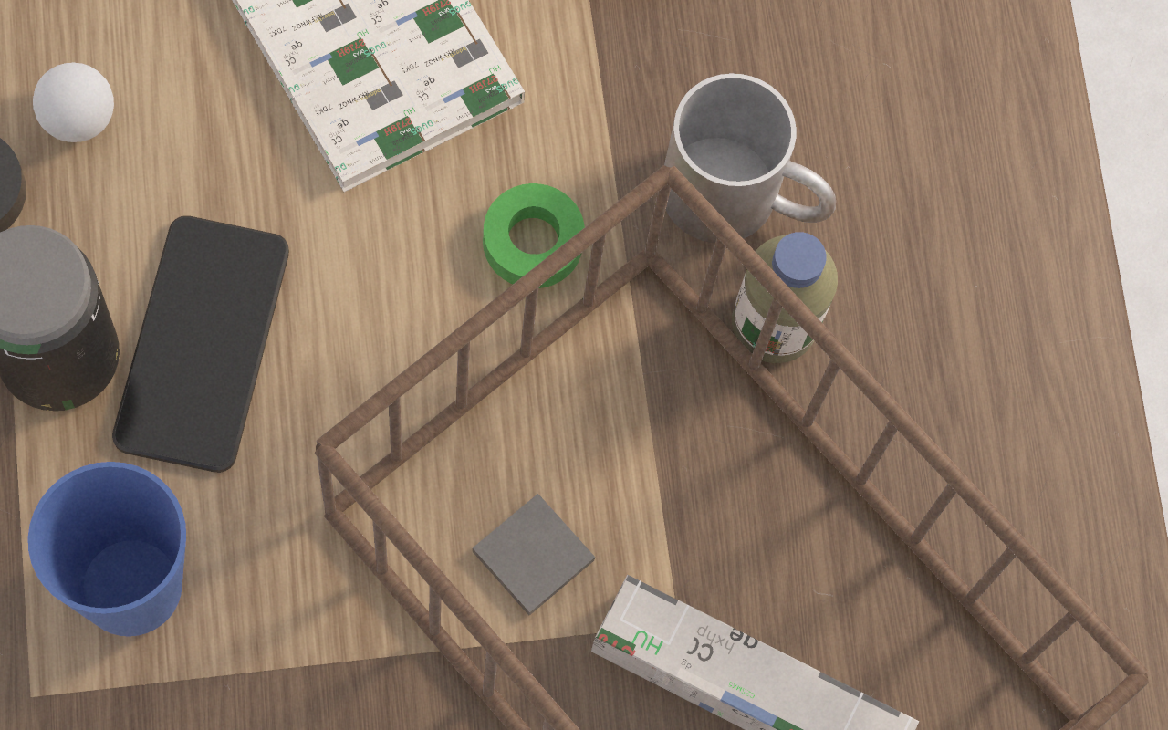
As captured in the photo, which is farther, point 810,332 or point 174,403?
point 174,403

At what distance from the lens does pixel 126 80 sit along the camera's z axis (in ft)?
5.147

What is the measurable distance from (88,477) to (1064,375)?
0.600m

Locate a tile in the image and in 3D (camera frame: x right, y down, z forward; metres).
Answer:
[533, 554], at (-0.030, 0.113, 1.476)

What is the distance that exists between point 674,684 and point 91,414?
38.7cm

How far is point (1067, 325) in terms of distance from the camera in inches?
61.17

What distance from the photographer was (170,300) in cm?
151.4

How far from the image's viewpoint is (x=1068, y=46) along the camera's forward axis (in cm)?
161.7

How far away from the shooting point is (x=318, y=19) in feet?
5.156

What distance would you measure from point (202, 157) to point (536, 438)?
278 millimetres

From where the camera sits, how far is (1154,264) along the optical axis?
2.494 metres

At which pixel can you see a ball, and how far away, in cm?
(73,102), 151.1 cm

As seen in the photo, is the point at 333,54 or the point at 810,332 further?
the point at 333,54

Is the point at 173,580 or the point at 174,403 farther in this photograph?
the point at 174,403

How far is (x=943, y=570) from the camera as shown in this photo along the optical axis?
1.484 meters

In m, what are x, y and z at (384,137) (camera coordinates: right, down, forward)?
(-0.125, -0.142, 1.548)

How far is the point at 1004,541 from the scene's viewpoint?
4.466 ft

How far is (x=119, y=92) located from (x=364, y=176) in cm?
16.5

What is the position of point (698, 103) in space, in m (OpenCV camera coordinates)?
(0.070, -0.160, 1.514)
